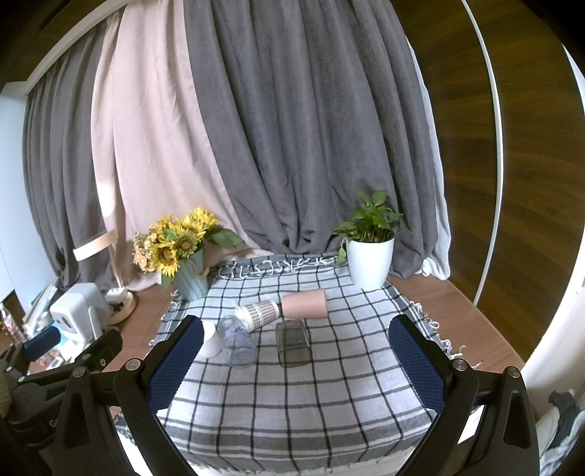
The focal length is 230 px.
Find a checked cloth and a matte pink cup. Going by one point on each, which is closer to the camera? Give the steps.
Checked cloth: pixel (348, 407), depth ≈ 31.4 cm
Matte pink cup: pixel (305, 304), depth ≈ 52.6 cm
Compare the depths: 31.4 < 52.6
Closer to the camera: checked cloth
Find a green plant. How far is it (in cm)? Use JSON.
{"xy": [362, 229], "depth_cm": 59.5}
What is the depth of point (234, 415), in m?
0.315
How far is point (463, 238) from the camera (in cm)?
52.1
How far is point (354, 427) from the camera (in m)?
0.275
